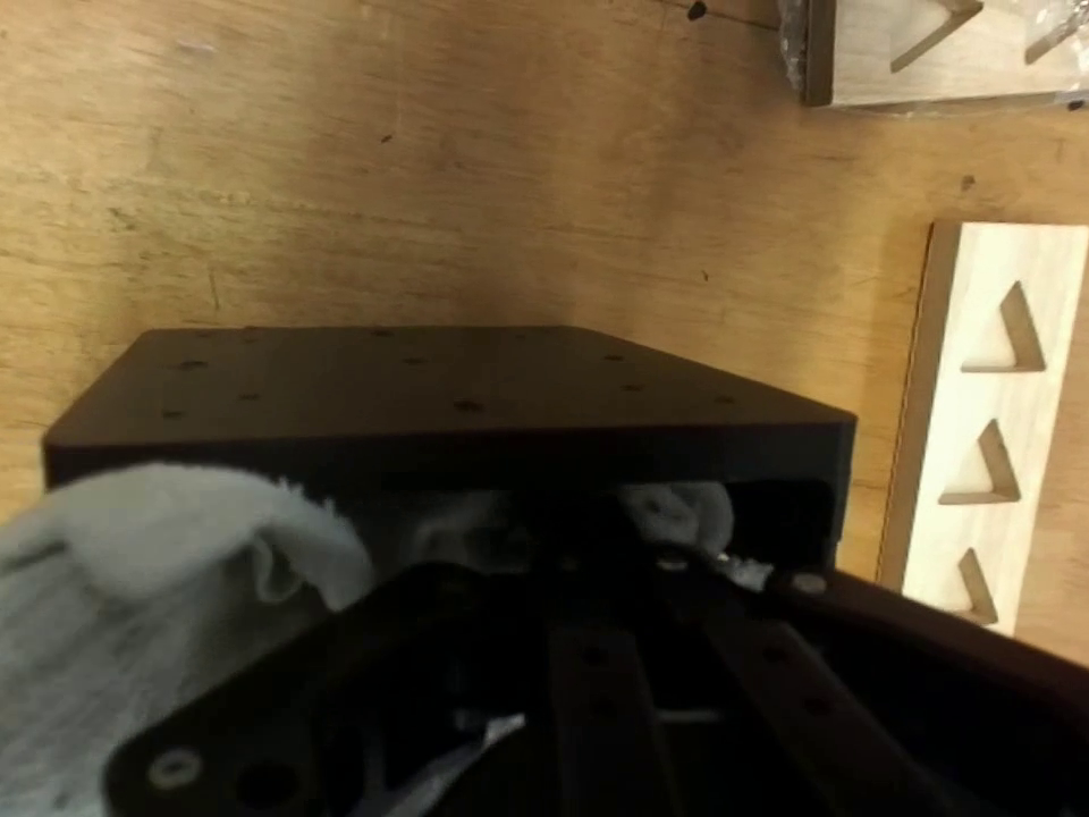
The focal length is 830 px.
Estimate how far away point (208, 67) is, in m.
0.233
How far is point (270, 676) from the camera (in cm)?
10.0
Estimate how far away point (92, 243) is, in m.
0.237
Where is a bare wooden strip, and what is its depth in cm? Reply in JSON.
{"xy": [995, 419], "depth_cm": 29.7}
